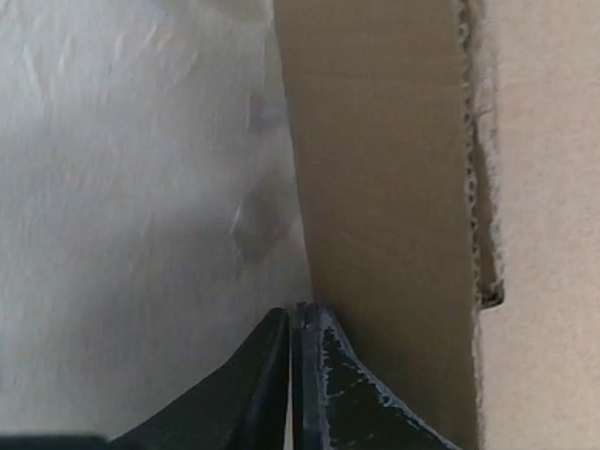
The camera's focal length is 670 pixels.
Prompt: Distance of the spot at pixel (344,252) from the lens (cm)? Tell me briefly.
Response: The spot at pixel (344,252) sits about 13.8 cm away.

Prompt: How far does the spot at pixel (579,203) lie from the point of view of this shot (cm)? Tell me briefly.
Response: The camera is 12.7 cm from the spot at pixel (579,203).

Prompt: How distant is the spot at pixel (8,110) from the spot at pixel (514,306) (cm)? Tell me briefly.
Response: They're about 9.7 cm apart.

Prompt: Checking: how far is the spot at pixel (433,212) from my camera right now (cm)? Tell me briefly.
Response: Somewhere near 11.3 cm.

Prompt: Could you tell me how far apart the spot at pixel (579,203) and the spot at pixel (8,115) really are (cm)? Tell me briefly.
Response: Estimated: 10.7 cm.

